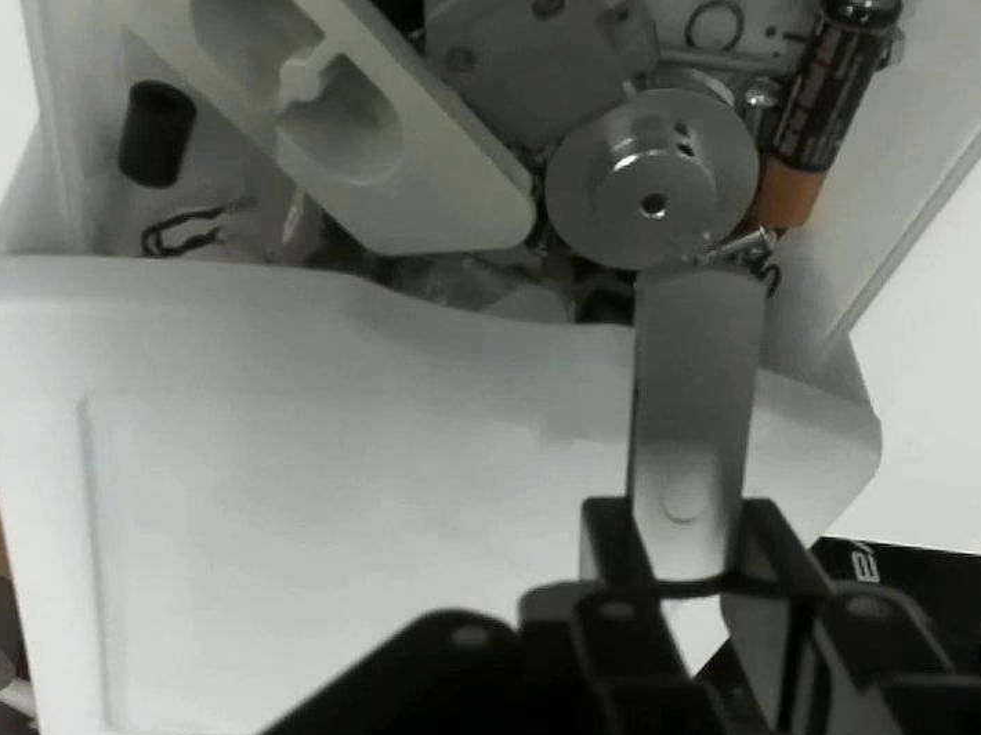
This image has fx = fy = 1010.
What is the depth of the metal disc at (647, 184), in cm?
19.7
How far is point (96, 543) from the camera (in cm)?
22.2
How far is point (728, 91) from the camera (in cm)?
19.9
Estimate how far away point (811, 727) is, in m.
0.13
